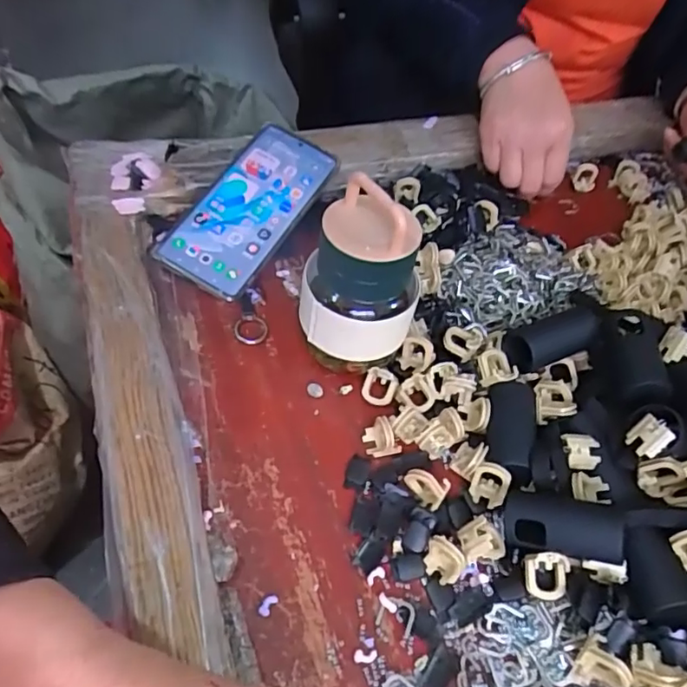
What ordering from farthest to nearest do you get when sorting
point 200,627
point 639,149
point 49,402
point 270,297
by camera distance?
point 49,402
point 639,149
point 270,297
point 200,627

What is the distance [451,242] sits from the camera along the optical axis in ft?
1.558

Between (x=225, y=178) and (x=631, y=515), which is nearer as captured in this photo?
(x=631, y=515)

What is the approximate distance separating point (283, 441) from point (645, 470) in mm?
220

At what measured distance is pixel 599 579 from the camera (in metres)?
0.314

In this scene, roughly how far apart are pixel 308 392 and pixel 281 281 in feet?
0.365

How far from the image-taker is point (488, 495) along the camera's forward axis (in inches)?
13.73

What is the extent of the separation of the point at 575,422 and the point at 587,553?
86mm

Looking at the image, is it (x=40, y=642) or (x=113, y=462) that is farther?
(x=113, y=462)

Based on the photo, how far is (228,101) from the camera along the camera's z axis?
884 mm

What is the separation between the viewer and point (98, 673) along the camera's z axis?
0.669 feet

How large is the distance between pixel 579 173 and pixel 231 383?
406mm

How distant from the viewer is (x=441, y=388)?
0.387 m

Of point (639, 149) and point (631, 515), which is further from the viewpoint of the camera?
point (639, 149)

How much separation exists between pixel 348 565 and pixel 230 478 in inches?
3.43

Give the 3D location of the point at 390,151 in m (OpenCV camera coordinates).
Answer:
(0.043, -0.173, 0.511)

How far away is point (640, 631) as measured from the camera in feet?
0.975

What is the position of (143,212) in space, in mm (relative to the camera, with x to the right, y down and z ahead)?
(-163, -107, 462)

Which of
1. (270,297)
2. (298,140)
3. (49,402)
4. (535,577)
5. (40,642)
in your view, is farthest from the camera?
(49,402)

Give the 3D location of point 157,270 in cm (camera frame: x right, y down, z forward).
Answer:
(-14.3, -5.6, 43.5)

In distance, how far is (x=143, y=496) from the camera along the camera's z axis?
316 millimetres

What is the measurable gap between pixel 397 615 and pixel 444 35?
607 mm

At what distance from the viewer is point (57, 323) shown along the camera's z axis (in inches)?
31.45
